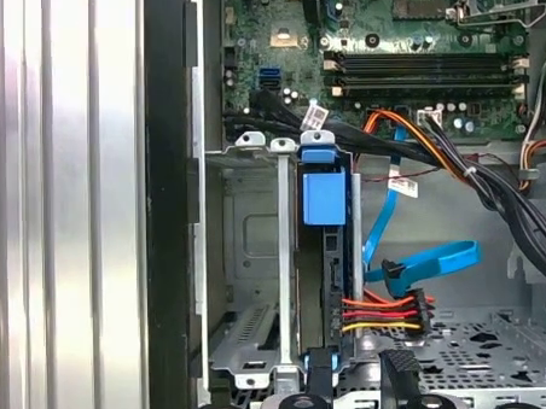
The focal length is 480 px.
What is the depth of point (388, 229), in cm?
40.3
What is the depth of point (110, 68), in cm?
40.4
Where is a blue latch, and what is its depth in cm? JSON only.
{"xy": [453, 257], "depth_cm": 21.6}
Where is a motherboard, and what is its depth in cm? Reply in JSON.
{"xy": [375, 0], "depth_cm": 38.7}
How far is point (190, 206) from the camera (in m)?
0.230
